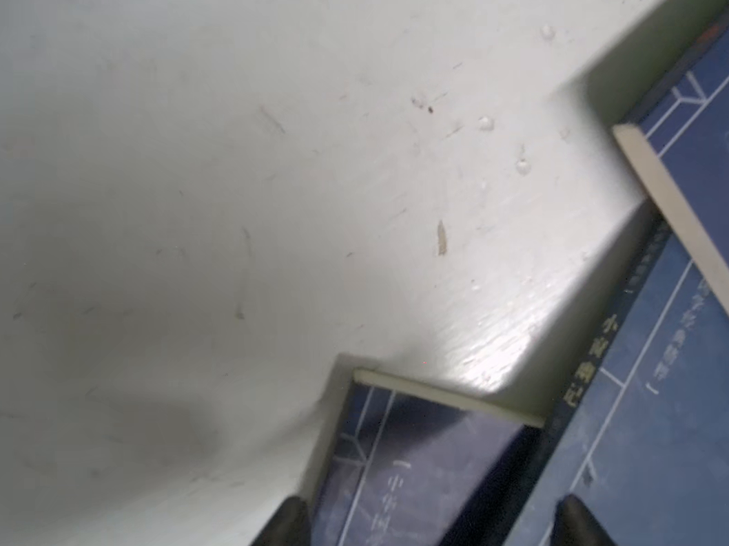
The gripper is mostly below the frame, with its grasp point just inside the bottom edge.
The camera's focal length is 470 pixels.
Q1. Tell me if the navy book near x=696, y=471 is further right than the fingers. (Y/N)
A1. Y

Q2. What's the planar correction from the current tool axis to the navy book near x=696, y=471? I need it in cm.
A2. You'd move 7.6 cm to the right and 2.3 cm down.

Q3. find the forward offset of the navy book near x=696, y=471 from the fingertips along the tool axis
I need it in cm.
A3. That'd be 3.0 cm.

